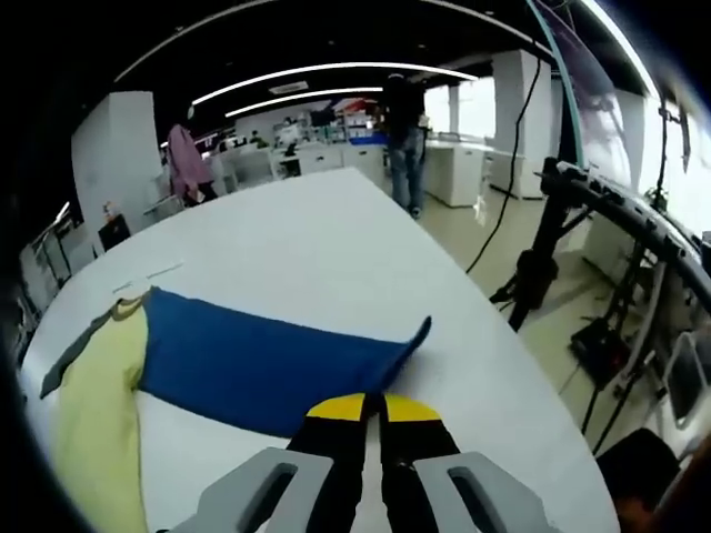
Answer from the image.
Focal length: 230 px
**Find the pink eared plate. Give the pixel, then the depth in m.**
Not in this picture.

